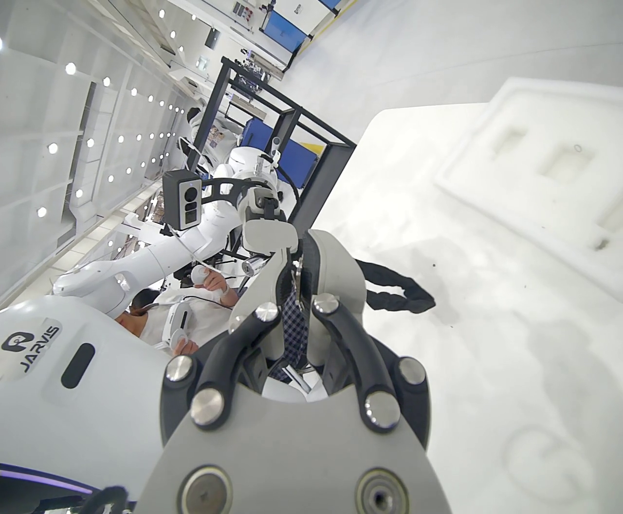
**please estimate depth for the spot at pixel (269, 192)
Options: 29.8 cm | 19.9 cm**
29.8 cm

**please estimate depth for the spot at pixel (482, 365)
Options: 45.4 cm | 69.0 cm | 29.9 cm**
29.9 cm

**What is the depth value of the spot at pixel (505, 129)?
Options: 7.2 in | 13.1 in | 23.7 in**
13.1 in

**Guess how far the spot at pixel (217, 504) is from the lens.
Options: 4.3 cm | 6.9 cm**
4.3 cm

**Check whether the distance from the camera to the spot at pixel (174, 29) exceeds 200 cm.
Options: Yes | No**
Yes

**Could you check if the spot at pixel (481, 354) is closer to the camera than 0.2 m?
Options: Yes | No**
No

